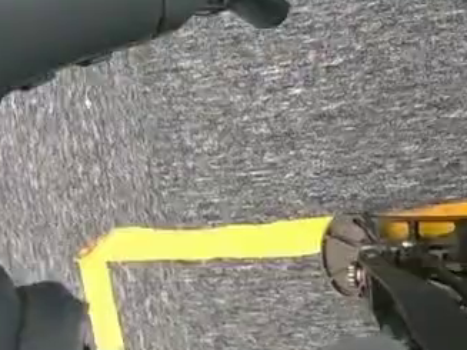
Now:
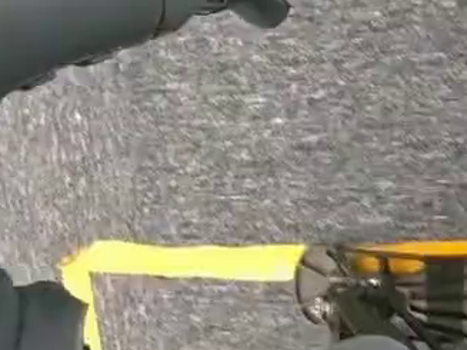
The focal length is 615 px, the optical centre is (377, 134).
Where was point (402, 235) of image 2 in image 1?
[430, 198]
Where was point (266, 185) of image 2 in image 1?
[287, 158]
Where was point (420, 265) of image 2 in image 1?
[451, 226]
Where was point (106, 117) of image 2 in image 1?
[117, 101]
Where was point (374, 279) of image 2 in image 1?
[405, 244]
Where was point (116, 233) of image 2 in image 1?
[134, 219]
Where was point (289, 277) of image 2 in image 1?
[315, 251]
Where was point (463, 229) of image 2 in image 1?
out of view
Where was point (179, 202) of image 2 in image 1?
[197, 182]
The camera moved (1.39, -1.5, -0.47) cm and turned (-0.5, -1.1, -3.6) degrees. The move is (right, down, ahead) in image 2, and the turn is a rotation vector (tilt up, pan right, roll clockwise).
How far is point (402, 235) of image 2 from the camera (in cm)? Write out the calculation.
Match in image 1: (430, 198)
Lens distortion: small
With the camera's turn undone = (430, 198) rotated by (0.5, 1.1, 3.6) degrees = (438, 196)
Parallax in y = 196 - 235 = -39 px
Pixels from centre = 196 - 134 = 62 px
Depth = (focal length × move down - pixels from centre × move ahead) / parallax = (615 × (-1.5) - 62 × (-0.47)) / (-39) = (-922.5 - (-29.14)) / (-39) = -893.36 / (-39) = 22.9 cm
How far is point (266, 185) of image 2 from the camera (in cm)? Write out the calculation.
Match in image 1: (287, 158)
Lens distortion: small
With the camera's turn undone = (287, 158) rotated by (0.5, 1.1, 3.6) degrees = (298, 147)
Parallax in y = 147 - 185 = -38 px
Pixels from centre = 147 - 134 = 13 px
Depth = (focal length × move down - pixels from centre × move ahead) / parallax = (615 × (-1.5) - 13 × (-0.47)) / (-38) = (-922.5 - (-6.11)) / (-38) = -916.39 / (-38) = 24.1 cm
